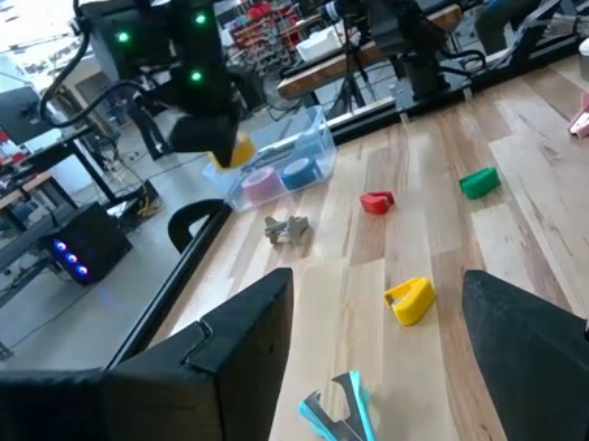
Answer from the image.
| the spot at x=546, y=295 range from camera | 273 millimeters |
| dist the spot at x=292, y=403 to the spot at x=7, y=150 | 4371 millimeters |
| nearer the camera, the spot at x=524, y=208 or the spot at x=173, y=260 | the spot at x=524, y=208 |
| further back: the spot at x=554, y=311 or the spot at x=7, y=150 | the spot at x=7, y=150 |
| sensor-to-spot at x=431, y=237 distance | 395 millimeters |
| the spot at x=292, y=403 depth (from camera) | 310 millimeters |
